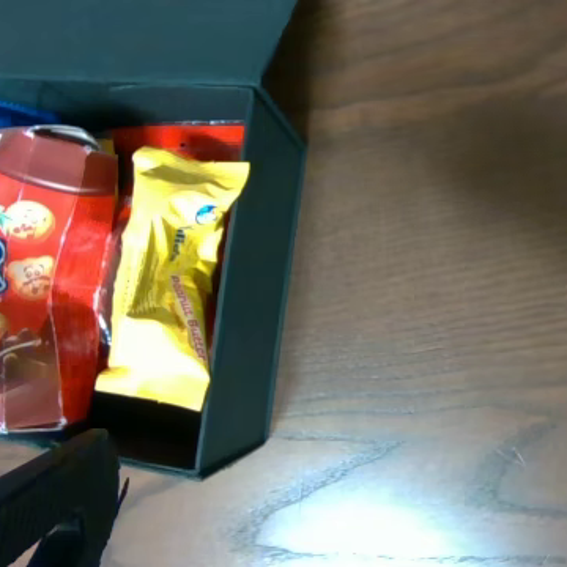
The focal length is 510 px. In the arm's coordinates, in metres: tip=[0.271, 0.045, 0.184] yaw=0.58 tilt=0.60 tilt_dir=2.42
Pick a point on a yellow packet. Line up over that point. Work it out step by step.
Yellow packet: at (186, 189)
Going straight down, the gripper lands at: (424, 393)
Gap right in the picture: about -0.101 m
Gap up in the picture: about 0.095 m
Picture right, in the arm's axes = (cos(yaw), sin(yaw)) = (cos(0.58), sin(0.58)) = (0.836, 0.548)
Picture up, in the arm's axes = (-sin(yaw), cos(yaw)) = (-0.548, 0.836)
Move = gap right * picture right + gap up * picture up = -0.101 * (0.836, 0.548) + 0.095 * (-0.548, 0.836) = (-0.136, 0.024) m
Target = tip + move = (0.271, 0.045) + (-0.136, 0.024) = (0.135, 0.069) m
Length of the move = sqrt((-0.136)^2 + 0.024^2) = 0.138 m
Lined up before the move (within 0.02 m)? 0.138 >= 0.02, so no
